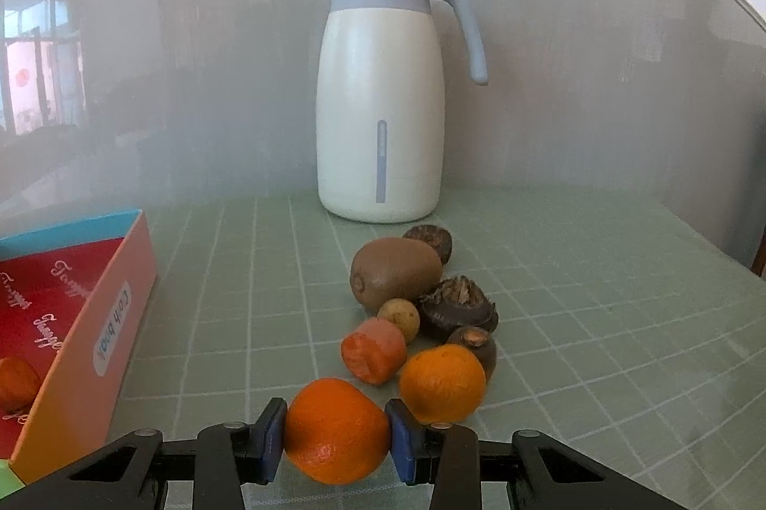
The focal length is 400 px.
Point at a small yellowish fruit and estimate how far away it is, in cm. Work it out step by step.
Location: (399, 317)
Edges: (386, 302), (418, 331)
Apparent size = sqrt((418 - 386)^2 + (331 - 302)^2) = 43 px
Physical size ≈ 2.4 cm
Depth = focal length * physical size / apparent size = 400 * 2.4 / 43 = 22.3 cm
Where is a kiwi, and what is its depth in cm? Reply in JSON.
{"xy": [395, 269], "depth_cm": 23.1}
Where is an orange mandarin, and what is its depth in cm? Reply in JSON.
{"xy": [336, 427], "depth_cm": 12.2}
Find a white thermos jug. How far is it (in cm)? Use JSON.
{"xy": [381, 98], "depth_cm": 31.4}
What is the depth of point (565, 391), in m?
0.192
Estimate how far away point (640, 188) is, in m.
0.519
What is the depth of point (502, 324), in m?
0.245
